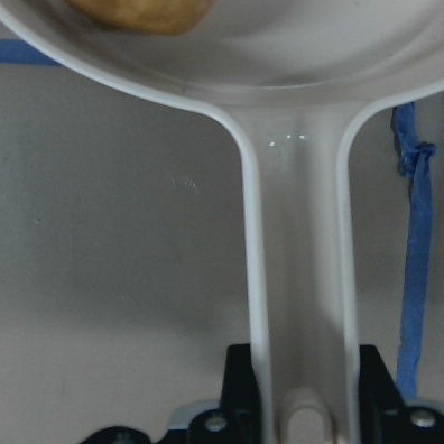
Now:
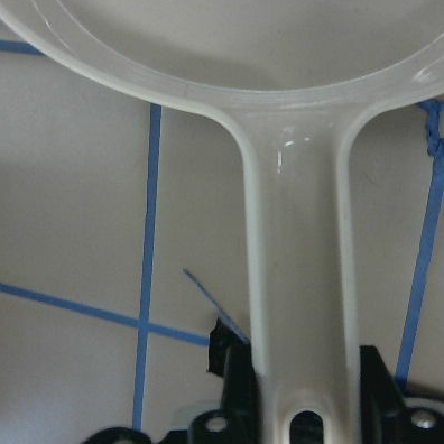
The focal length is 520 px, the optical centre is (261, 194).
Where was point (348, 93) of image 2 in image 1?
moved
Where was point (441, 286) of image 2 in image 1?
[441, 397]
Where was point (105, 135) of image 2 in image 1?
out of view
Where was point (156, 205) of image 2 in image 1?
out of view
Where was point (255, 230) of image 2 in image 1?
moved
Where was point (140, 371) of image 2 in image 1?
out of view
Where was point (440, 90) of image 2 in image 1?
moved
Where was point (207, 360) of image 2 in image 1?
out of view
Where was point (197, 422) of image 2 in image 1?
on the gripper
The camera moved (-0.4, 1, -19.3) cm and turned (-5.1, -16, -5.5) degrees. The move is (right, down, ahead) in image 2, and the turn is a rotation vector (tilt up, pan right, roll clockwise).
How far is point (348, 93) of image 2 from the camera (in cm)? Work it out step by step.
In image 1: it moved, so can't triangulate
Depth ≈ 16.4 cm
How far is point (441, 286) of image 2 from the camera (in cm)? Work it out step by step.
In image 1: (441, 397)
Lens distortion: small
With the camera's turn undone = (441, 397) rotated by (5.1, 16, 5.5) degrees = (594, 395)
Disparity in x = 594 - 441 = 153 px
Pixels from centre = 594 - 261 = 333 px
Depth = (focal length × move right - pixels from centre × move ahead) / disparity = (520 × (-0.4) - 333 × (-19.3)) / 153 = (-208 - (-6426.9)) / 153 = 6218.9 / 153 = 40.6 cm
